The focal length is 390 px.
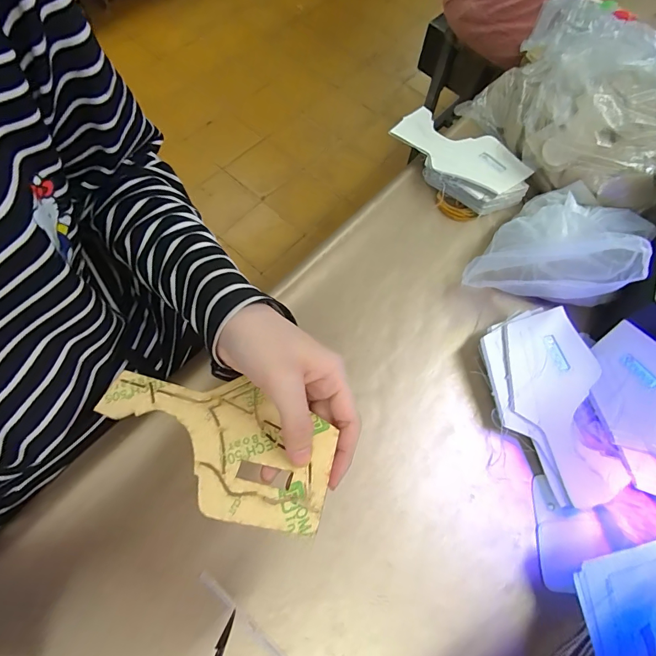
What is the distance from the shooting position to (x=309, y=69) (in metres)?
1.491

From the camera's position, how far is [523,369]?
35.9 cm

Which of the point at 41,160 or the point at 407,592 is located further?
the point at 407,592

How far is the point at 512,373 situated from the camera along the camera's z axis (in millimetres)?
359

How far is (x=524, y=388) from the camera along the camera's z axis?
35.5 cm

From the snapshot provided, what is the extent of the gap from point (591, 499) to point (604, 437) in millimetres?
61

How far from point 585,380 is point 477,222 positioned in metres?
0.203

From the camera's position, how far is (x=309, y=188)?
4.172 feet

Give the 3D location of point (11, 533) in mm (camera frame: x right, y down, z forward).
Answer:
(-250, 162, 339)

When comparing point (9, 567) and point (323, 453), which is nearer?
point (323, 453)

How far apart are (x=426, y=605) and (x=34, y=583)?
0.997 ft

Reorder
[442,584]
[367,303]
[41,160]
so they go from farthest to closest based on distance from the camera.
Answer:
1. [367,303]
2. [442,584]
3. [41,160]

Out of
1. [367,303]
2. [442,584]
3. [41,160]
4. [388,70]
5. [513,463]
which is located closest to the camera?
[41,160]

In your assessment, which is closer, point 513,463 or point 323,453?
point 323,453

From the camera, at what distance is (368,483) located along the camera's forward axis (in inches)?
13.96

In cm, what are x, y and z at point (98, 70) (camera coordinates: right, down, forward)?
(-15.0, -16.9, 25.6)

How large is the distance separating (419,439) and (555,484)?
0.120 m

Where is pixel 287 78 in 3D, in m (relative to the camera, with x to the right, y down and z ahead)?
(-0.159, -1.000, 1.510)

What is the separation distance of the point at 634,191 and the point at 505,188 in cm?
12.4

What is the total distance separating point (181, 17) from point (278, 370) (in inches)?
79.60

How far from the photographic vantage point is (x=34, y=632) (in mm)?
320

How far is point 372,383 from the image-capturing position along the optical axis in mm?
384

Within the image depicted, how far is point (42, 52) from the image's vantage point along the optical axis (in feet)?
0.736
